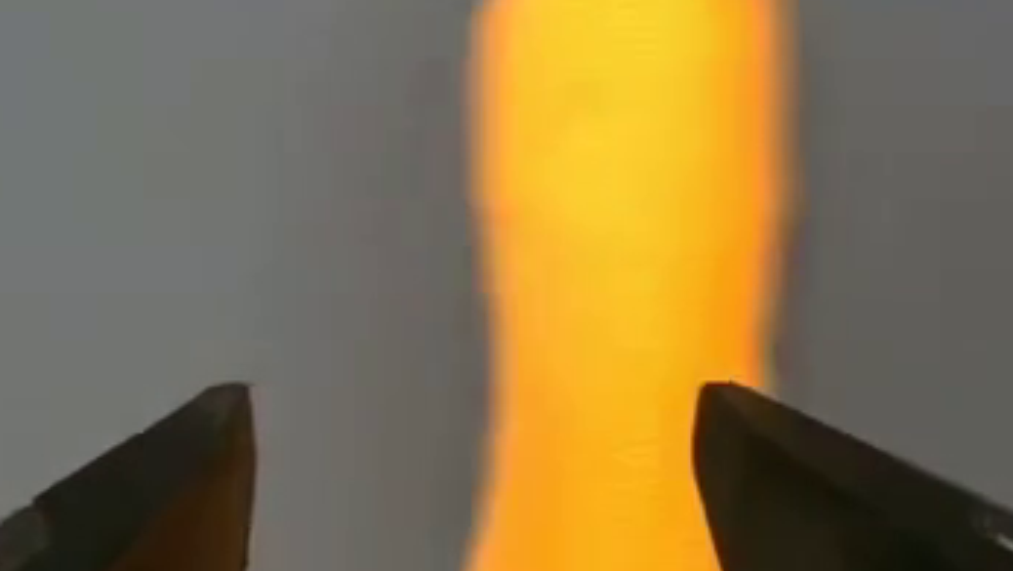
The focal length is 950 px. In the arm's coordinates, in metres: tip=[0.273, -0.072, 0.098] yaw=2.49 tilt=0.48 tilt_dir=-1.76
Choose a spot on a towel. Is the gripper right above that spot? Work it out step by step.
Towel: at (630, 288)
Going straight down, the gripper lands at: (525, 397)
Gap right in the picture: about 0.019 m
Gap up in the picture: about 0.020 m
Picture right, in the arm's axes = (cos(yaw), sin(yaw)) = (cos(2.49), sin(2.49)) = (-0.795, 0.606)
Picture up, in the arm's axes = (-sin(yaw), cos(yaw)) = (-0.606, -0.795)
Move = gap right * picture right + gap up * picture up = 0.019 * (-0.795, 0.606) + 0.020 * (-0.606, -0.795) = (-0.027, -0.004) m
New position = tip + move = (0.273, -0.072) + (-0.027, -0.004) = (0.246, -0.076) m
Length of the move = sqrt((-0.027)^2 + (-0.004)^2) = 0.027 m
Lined up (within 0.02 m)? 0.027 >= 0.02, so no
